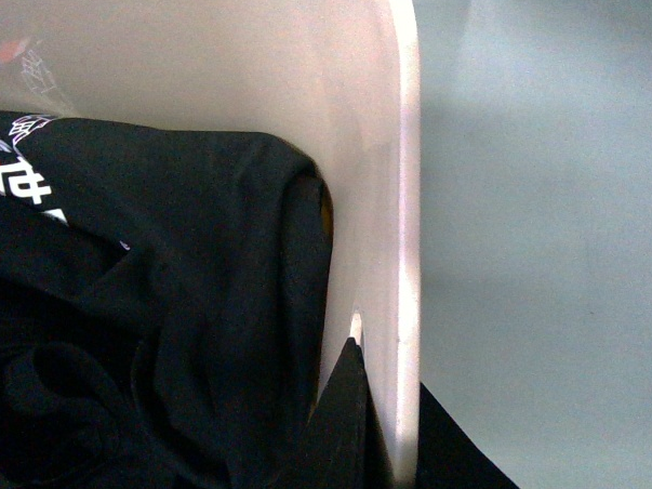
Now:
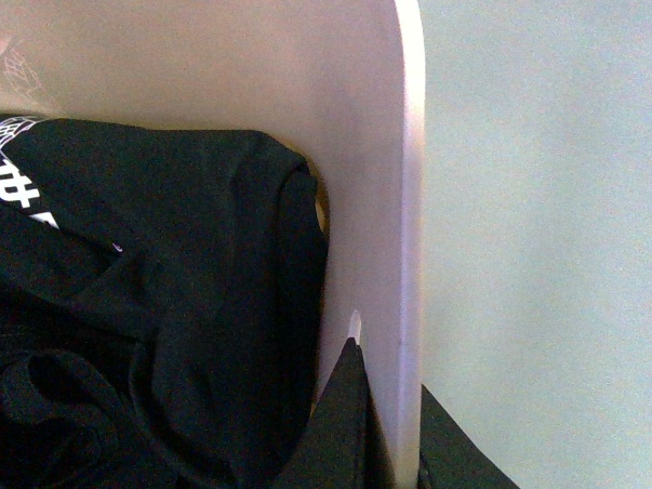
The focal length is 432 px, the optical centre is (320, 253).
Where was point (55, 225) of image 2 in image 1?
[65, 221]
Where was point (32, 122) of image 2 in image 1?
[46, 120]
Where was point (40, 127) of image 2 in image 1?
[53, 125]
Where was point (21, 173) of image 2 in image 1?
[34, 170]
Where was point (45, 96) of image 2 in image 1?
[59, 96]
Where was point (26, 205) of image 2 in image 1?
[38, 201]
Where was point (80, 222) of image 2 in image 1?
[89, 219]
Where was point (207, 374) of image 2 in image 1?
moved
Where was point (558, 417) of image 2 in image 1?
[570, 421]
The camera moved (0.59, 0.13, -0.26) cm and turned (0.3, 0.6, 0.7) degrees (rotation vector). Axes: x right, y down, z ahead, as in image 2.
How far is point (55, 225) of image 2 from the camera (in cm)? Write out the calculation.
In image 1: (65, 221)
Lens distortion: small
Corrected for the turn = (65, 221) rotated by (-0.3, -0.6, -0.7) degrees = (59, 226)
Parallax in x = 59 − 55 = 4 px, too small to triangulate
Depth by eye ≈ 22.8 cm
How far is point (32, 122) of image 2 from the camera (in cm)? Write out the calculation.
In image 1: (46, 120)
Lens distortion: small
Corrected for the turn = (46, 120) rotated by (-0.3, -0.6, -0.7) degrees = (38, 125)
Parallax in x = 38 − 32 = 6 px, too small to triangulate
Depth by eye ≈ 21.8 cm
